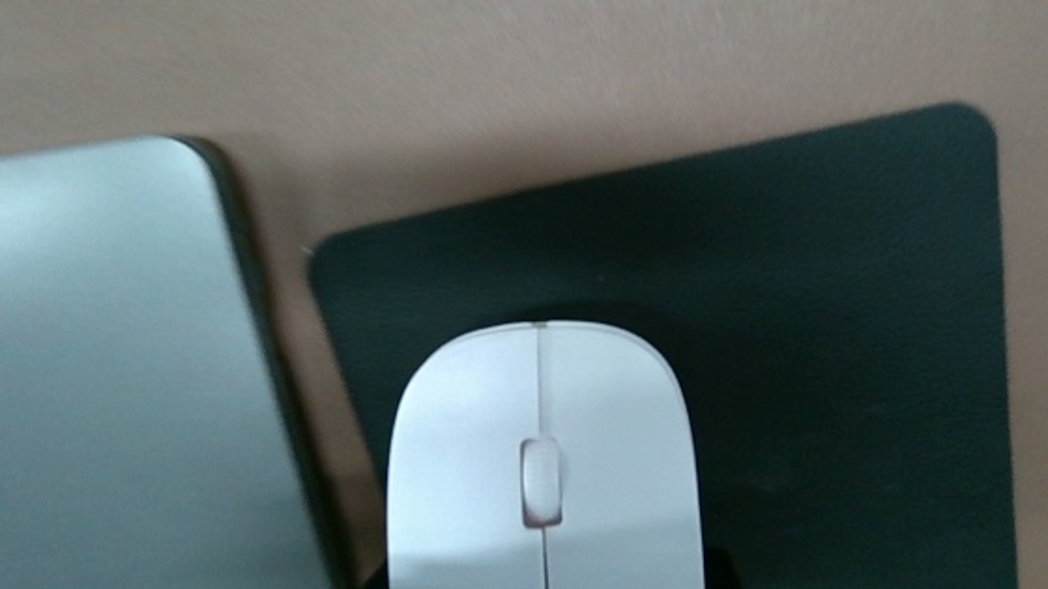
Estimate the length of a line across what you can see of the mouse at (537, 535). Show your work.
Physical size ≈ 5.7 cm
Edges: (388, 538), (701, 533)
Apparent size = √((701 − 388)² + (538 − 533)²) = 313 px
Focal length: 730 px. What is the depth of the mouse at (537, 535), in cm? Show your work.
Depth = focal length × physical size / apparent size = 730 × 5.7 / 313 = 13.3 cm
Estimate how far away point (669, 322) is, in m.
0.17
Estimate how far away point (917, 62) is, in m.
0.16
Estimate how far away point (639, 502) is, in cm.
13.2
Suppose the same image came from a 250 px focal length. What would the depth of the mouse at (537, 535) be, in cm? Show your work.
Depth = focal length × physical size / apparent size = 250 × 5.7 / 313 = 4.6 cm
